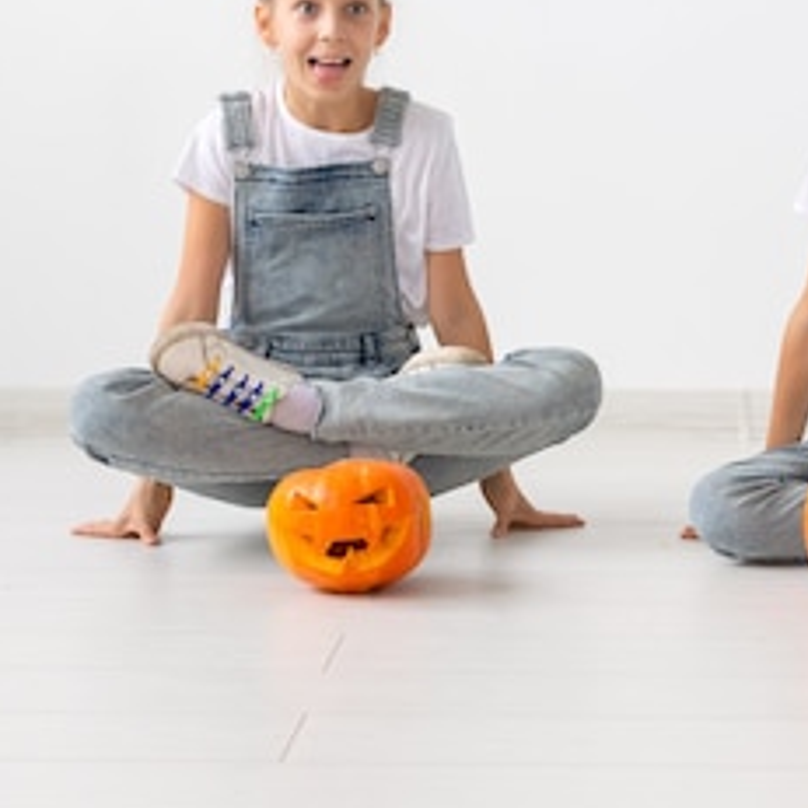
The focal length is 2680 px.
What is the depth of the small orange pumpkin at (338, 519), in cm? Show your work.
Edge pixels: (266, 526), (431, 526)
Physical size ≈ 14.4 cm
Size in pixels = 431 - 266 = 165 px
Depth = focal length × physical size / size in pixels = 2680 × 14.4 / 165 = 233.9 cm
